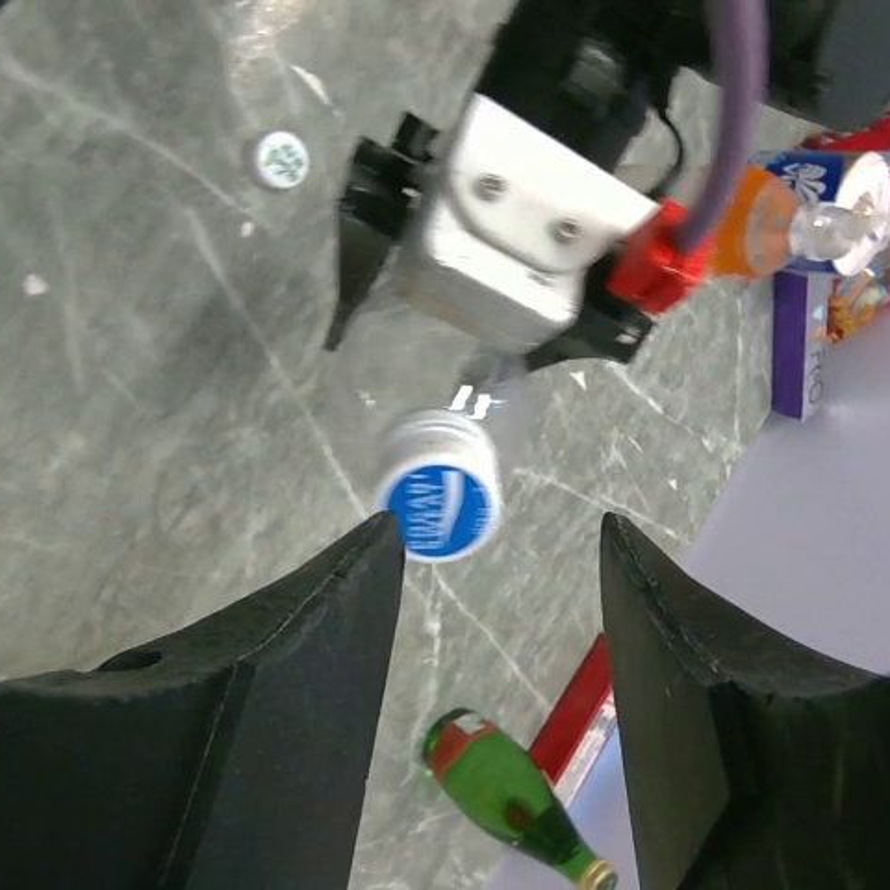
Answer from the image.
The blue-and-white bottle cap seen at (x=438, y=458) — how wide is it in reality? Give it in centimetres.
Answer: ~2.8 cm
